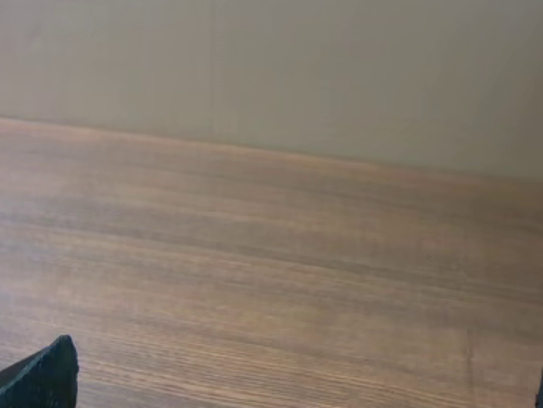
Distance of the point at <282, 291> from the lens? -> Roughly 39.3 centimeters
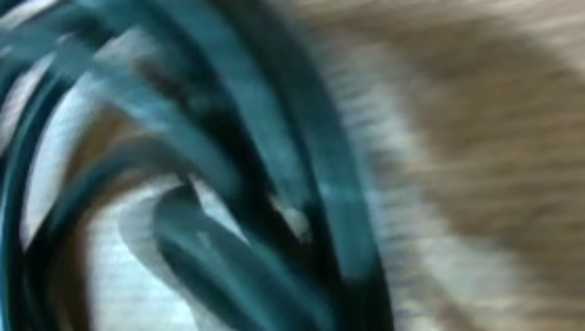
Distance of the point at <51, 218> from the lens? -> Roughly 15.9 centimeters
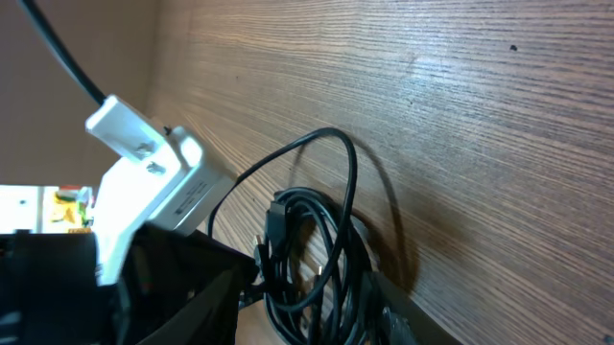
Distance of the point at <287, 99> from the lens? -> Roughly 30.2 centimeters
